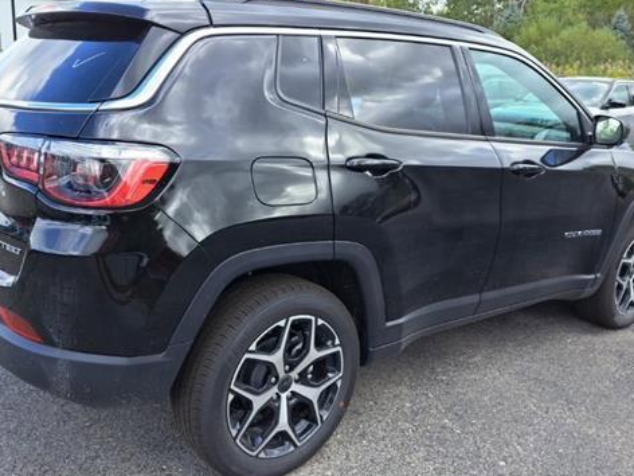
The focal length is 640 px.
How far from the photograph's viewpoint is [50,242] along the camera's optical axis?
2.05 metres

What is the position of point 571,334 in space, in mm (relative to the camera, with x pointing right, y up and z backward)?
(1643, -620, -4250)

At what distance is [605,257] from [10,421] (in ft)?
11.2

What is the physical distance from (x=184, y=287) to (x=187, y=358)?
13.2 inches

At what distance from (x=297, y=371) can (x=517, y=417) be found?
4.09ft

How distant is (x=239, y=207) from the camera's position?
225 cm

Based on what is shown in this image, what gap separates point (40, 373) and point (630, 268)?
12.0 ft

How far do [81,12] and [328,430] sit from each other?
1961mm

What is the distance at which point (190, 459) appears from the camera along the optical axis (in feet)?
8.96

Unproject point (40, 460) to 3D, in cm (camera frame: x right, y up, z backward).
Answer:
(-114, -92, -264)

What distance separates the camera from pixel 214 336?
234 centimetres

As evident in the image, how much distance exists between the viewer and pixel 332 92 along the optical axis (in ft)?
8.59

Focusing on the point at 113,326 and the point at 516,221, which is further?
the point at 516,221

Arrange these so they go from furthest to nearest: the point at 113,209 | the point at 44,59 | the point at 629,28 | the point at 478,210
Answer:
the point at 629,28, the point at 478,210, the point at 44,59, the point at 113,209

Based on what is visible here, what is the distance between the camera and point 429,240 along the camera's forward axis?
9.59 ft

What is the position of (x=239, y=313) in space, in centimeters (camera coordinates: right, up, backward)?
(-28, -28, -236)

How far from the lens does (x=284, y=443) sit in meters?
2.65

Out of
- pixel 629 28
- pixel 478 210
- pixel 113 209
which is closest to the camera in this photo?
pixel 113 209

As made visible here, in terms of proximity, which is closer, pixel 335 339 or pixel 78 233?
pixel 78 233

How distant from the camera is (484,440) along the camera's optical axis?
2.98 m

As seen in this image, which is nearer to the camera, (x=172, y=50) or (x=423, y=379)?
(x=172, y=50)

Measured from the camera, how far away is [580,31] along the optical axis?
1537 inches

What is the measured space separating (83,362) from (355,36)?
1.71m
